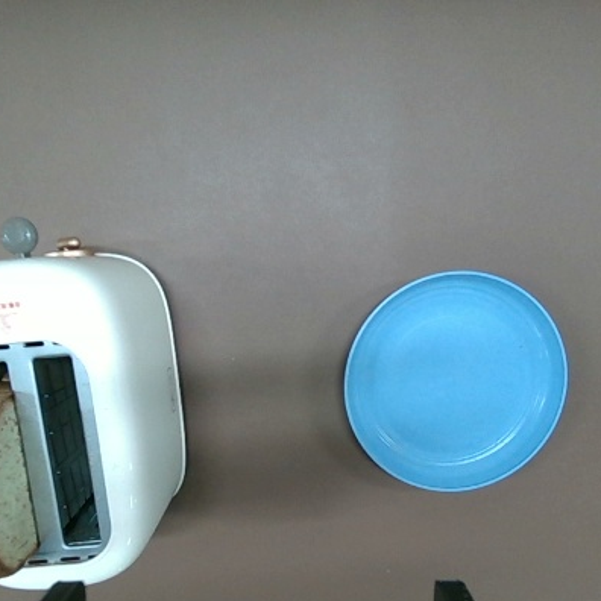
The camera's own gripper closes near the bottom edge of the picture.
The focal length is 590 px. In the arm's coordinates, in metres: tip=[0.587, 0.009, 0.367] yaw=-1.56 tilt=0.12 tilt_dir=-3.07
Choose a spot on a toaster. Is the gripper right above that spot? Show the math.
Toaster: pixel (135, 395)
Where the gripper would land: (284, 351)
Offset right in the picture ≈ -0.097 m
Offset up in the picture ≈ -0.001 m
Picture right, in the arm's axes = (cos(yaw), sin(yaw)) = (cos(-1.56), sin(-1.56)) = (0.011, -1.000)
Picture up, in the arm's axes = (-sin(yaw), cos(yaw)) = (1.000, 0.011)
Move = offset right × picture right + offset up × picture up = -0.097 × (0.011, -1.000) + (-0.001) × (1.000, 0.011) = (-0.002, 0.097) m
New position = tip + move = (0.587, 0.009) + (-0.002, 0.097) = (0.585, 0.106) m
Length of the move = √((-0.002)² + 0.097²) = 0.097 m
Lined up (within 0.02 m)? 0.097 ≥ 0.02, so no
